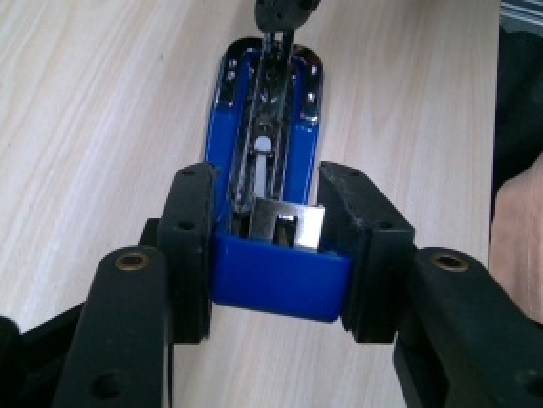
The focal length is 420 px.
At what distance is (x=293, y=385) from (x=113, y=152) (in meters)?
0.141

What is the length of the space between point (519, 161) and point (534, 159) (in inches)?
0.45

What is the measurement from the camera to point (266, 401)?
176 millimetres

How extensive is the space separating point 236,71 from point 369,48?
90mm

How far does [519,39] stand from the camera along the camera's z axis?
1.020ft

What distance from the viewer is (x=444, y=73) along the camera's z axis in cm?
25.4

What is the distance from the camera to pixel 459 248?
21.4 centimetres

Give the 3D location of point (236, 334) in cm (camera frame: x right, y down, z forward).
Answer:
(-1.6, 5.8, 18.4)

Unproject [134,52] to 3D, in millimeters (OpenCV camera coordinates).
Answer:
(-79, -87, 232)

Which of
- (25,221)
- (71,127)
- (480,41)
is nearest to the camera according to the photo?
(25,221)

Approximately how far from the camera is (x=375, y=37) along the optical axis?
10.15 inches

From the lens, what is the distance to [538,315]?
0.200 m

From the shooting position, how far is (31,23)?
0.231m

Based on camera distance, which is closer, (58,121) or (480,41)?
(58,121)

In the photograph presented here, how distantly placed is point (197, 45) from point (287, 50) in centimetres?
6.6

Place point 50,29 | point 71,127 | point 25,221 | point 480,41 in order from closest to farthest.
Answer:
1. point 25,221
2. point 71,127
3. point 50,29
4. point 480,41

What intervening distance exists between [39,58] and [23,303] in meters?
0.136

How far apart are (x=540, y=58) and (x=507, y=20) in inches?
38.43

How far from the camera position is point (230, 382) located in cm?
17.7

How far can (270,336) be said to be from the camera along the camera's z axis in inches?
7.33

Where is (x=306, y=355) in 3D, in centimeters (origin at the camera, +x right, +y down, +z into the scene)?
(1.5, 6.7, 18.5)

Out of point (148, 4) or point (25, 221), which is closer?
point (25, 221)

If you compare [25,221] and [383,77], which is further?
[383,77]
